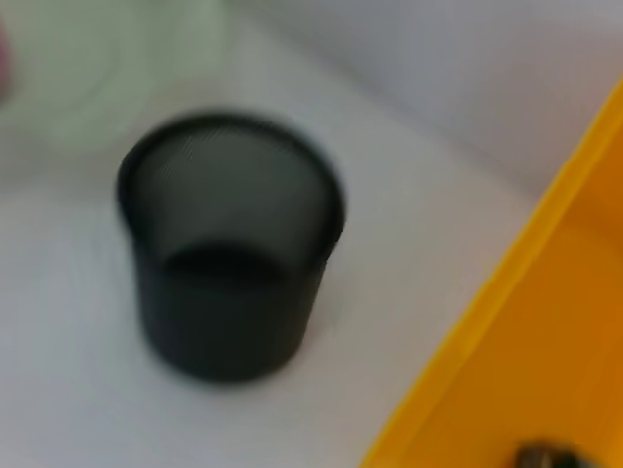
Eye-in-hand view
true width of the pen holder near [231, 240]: 7.9 centimetres
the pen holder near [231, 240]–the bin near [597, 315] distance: 19.5 centimetres
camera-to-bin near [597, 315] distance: 40.3 centimetres
